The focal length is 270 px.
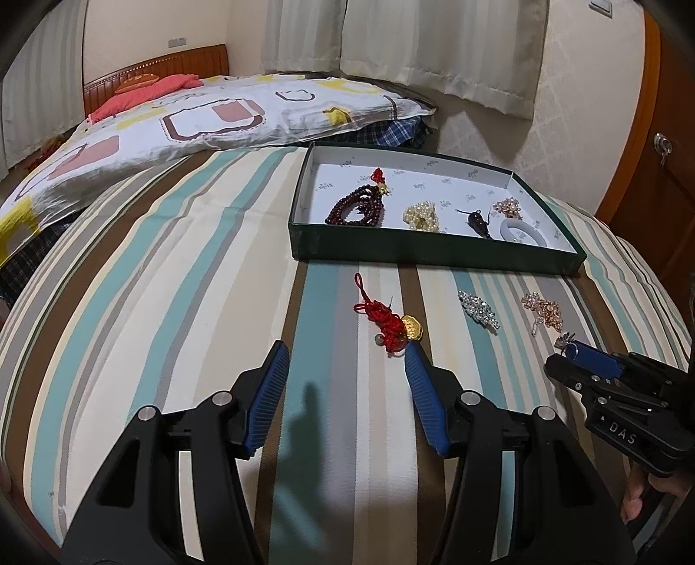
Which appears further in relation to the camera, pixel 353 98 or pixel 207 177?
pixel 353 98

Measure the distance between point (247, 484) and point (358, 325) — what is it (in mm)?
121

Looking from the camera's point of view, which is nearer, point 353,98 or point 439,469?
point 439,469

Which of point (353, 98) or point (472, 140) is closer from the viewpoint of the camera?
point (353, 98)

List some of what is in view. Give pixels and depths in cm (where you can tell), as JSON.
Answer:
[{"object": "white bangle", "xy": [525, 228]}, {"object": "striped bedspread", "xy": [174, 270], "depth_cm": 19.2}, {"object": "patterned white quilt", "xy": [183, 117], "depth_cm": 47.3}, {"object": "cord", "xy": [477, 222]}, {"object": "silver rhinestone brooch", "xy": [478, 307], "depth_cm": 18.5}, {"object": "gold ingot", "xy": [412, 328], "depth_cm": 17.1}]

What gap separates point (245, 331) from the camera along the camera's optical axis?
163 mm

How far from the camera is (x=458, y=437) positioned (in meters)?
0.062

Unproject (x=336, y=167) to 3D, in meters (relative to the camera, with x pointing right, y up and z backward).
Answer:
(-0.014, 0.156, -0.346)

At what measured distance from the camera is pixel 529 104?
0.559 metres

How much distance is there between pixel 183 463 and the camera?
98 millimetres

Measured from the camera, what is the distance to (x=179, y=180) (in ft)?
1.034

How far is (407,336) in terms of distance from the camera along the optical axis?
0.168 meters

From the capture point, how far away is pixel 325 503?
0.097 metres

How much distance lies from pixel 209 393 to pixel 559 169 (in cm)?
101.5

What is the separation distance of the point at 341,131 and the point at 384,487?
0.758 metres

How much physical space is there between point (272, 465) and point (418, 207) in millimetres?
248

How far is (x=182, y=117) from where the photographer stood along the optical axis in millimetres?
471

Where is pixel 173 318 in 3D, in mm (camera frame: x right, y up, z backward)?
(-124, -27, -161)
